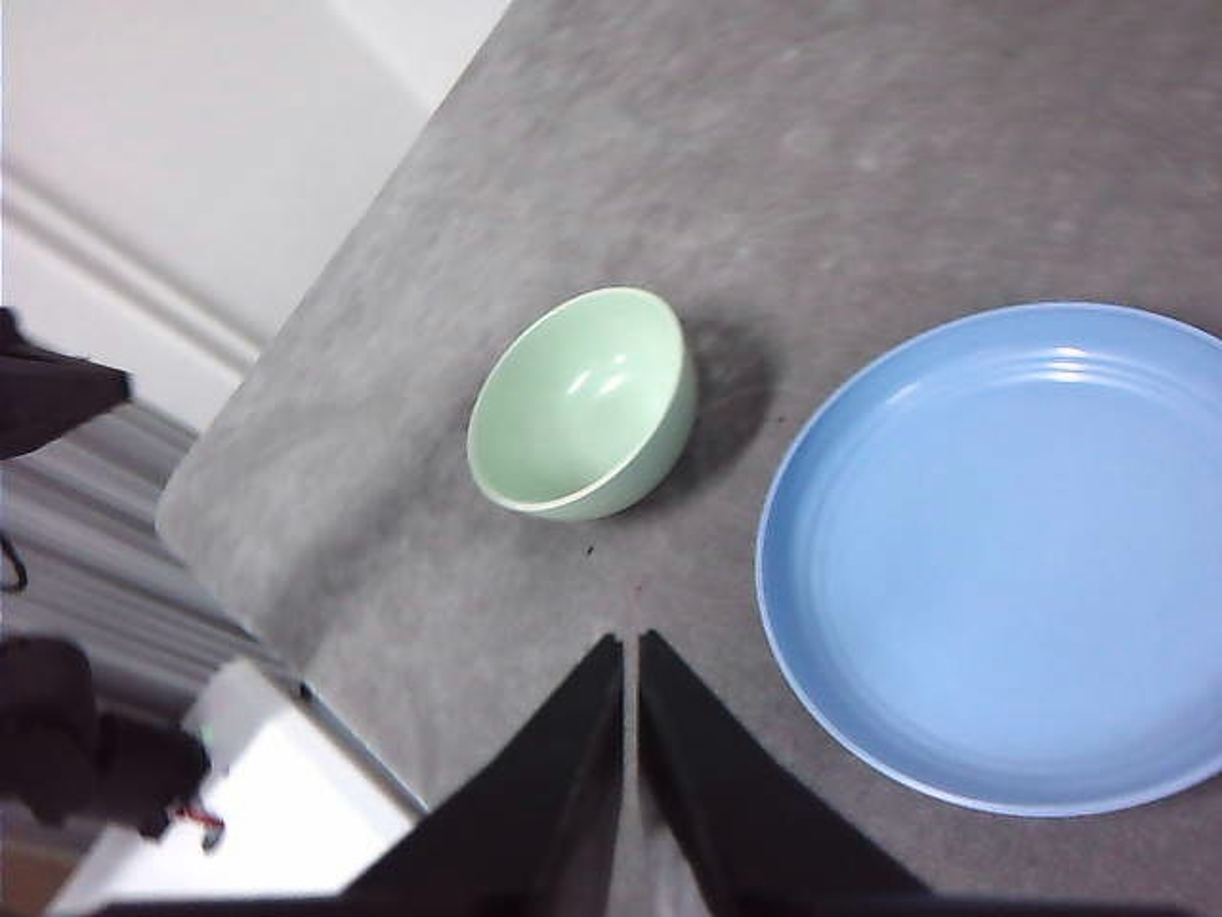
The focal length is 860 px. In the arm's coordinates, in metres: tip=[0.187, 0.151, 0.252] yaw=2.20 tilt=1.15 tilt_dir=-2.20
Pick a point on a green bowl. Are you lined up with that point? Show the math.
Green bowl: at (577, 402)
Going straight down, the gripper lands: below the picture
Gap right in the picture ≈ -0.172 m
Gap up in the picture ≈ 0.289 m
Picture right, in the arm's axes = (cos(yaw), sin(yaw)) = (cos(2.20), sin(2.20)) = (-0.589, 0.808)
Picture up, in the arm's axes = (-sin(yaw), cos(yaw)) = (-0.808, -0.589)
Move = gap right * picture right + gap up * picture up = -0.172 * (-0.589, 0.808) + 0.289 * (-0.808, -0.589) = (-0.132, -0.309) m
New position = tip + move = (0.187, 0.151) + (-0.132, -0.309) = (0.055, -0.158) m
Length of the move = sqrt((-0.132)^2 + (-0.309)^2) = 0.336 m
Lined up (within 0.02 m)? 0.336 >= 0.02, so no
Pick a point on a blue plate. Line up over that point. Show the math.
Blue plate: at (1012, 554)
Going straight down, the gripper lands: below the picture
Gap right in the picture ≈ 0.028 m
Gap up in the picture ≈ 0.128 m
Picture right, in the arm's axes = (cos(yaw), sin(yaw)) = (cos(2.20), sin(2.20)) = (-0.589, 0.808)
Picture up, in the arm's axes = (-sin(yaw), cos(yaw)) = (-0.808, -0.589)
Move = gap right * picture right + gap up * picture up = 0.028 * (-0.589, 0.808) + 0.128 * (-0.808, -0.589) = (-0.120, -0.053) m
New position = tip + move = (0.187, 0.151) + (-0.120, -0.053) = (0.067, 0.098) m
Length of the move = sqrt((-0.120)^2 + (-0.053)^2) = 0.131 m
Lined up before moving (within 0.02 m)? 0.131 >= 0.02, so no
